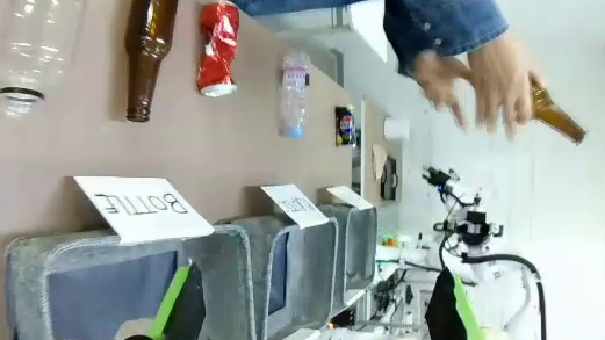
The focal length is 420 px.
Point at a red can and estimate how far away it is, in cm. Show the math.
Location: (218, 20)
Opposite edges: (204, 48), (236, 49)
Size in pixels = √((236 − 204)² + (49 − 48)²) = 32 px
Physical size ≈ 4.9 cm
Depth = focal length × physical size / size in pixels = 420 × 4.9 / 32 = 64.3 cm
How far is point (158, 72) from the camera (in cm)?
51.9
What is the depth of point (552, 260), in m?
2.70
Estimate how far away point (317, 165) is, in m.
1.04
